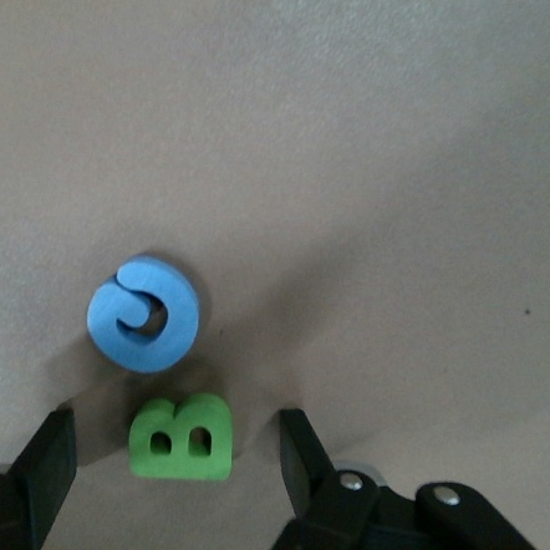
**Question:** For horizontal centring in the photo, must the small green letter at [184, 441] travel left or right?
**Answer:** Right.

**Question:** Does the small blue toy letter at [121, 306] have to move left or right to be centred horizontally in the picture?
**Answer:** Right.

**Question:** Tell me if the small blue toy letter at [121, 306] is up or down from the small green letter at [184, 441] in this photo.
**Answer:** Up.

